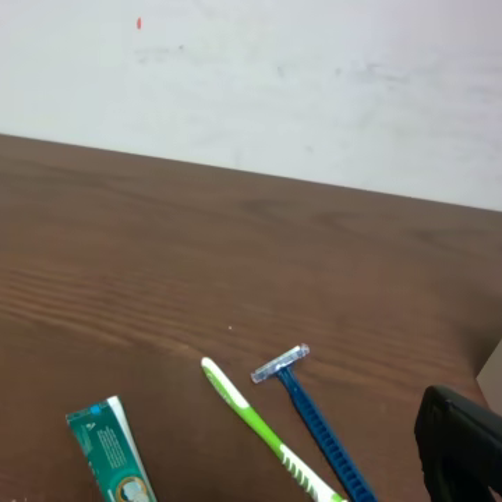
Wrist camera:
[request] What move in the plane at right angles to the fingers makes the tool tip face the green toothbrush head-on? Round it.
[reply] right by 7cm, down by 15cm
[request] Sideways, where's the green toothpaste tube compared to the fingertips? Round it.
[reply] left by 5cm
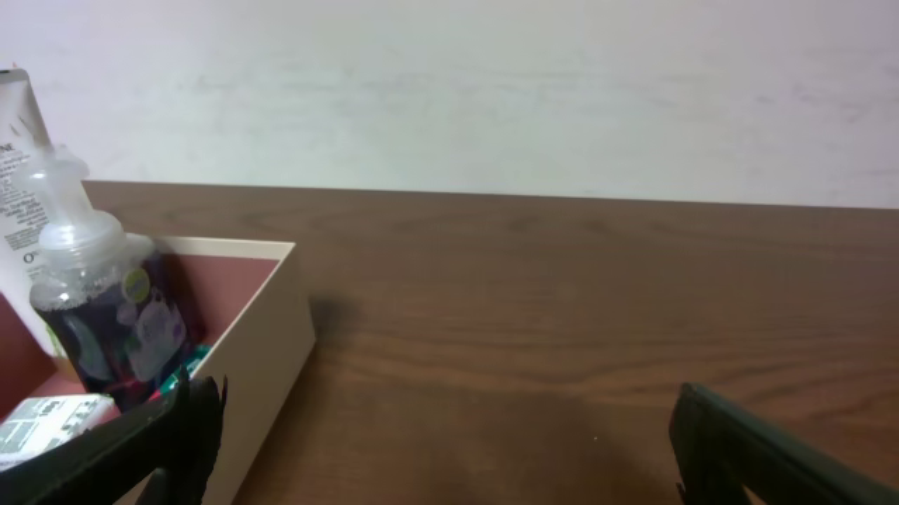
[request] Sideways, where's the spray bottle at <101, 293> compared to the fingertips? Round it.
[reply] left by 21cm
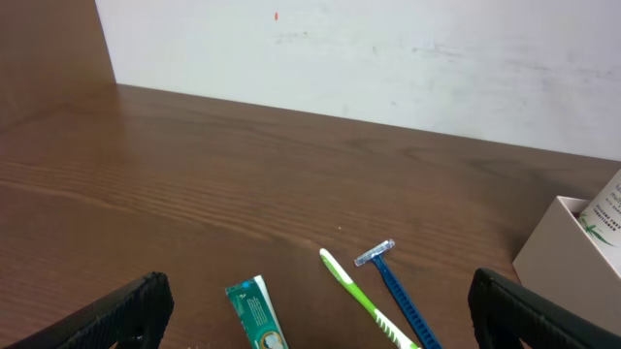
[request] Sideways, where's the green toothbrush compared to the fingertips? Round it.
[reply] right by 6cm
